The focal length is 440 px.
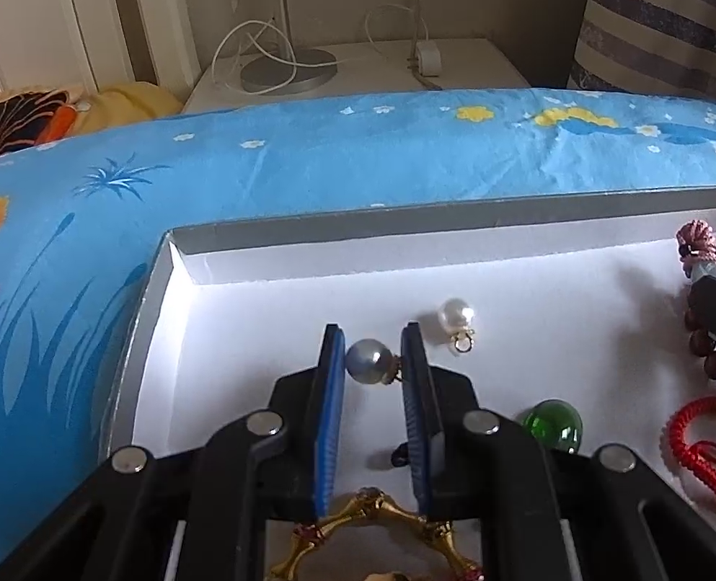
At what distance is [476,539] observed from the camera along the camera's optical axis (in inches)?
4.42

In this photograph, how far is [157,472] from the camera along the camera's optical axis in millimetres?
69

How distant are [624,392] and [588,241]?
2.70 inches

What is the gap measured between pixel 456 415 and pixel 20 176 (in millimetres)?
305

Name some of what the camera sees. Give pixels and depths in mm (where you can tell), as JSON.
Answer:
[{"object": "red cord bracelet", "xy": [714, 469]}, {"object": "white pearl earring", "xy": [458, 318], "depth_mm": 151}, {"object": "grey pearl earring", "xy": [368, 360], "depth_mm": 119}, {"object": "green glass stone", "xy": [551, 422]}, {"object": "nightstand", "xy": [353, 73], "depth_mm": 602}, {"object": "white-lined grey tray", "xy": [303, 253], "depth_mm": 168}]

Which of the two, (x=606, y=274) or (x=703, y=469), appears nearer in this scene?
(x=703, y=469)

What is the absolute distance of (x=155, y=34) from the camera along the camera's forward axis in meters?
0.587

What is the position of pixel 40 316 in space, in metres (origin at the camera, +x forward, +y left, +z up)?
(0.169, 0.147, -0.018)

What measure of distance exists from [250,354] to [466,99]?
0.204 m

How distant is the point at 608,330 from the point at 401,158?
0.132 meters

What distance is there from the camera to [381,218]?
0.161 m

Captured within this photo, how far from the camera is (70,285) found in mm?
178

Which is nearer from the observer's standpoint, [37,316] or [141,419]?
[141,419]

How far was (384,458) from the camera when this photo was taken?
13.2cm

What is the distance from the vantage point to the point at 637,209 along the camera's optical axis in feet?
0.535

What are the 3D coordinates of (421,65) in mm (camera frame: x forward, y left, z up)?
(563, -89, 313)

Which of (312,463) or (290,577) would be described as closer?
(312,463)

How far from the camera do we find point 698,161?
21.9 cm
